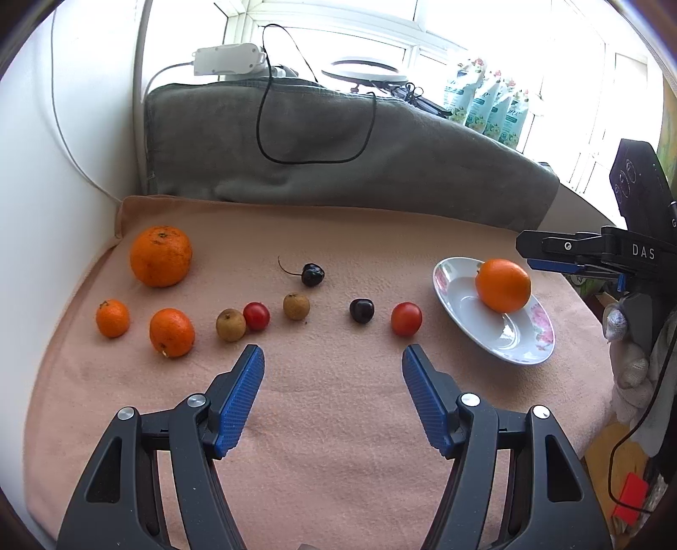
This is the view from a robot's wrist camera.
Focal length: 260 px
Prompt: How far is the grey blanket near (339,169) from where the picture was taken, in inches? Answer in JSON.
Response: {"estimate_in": 13.7}

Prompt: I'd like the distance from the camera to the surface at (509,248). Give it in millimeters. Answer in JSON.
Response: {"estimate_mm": 441}

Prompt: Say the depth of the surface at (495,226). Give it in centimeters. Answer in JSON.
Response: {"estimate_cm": 48.7}

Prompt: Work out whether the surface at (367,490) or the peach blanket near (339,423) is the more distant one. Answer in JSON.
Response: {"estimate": "peach blanket near (339,423)"}

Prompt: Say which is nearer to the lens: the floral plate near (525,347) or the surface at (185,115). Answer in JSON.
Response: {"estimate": "floral plate near (525,347)"}

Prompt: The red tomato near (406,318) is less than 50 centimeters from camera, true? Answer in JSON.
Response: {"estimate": true}

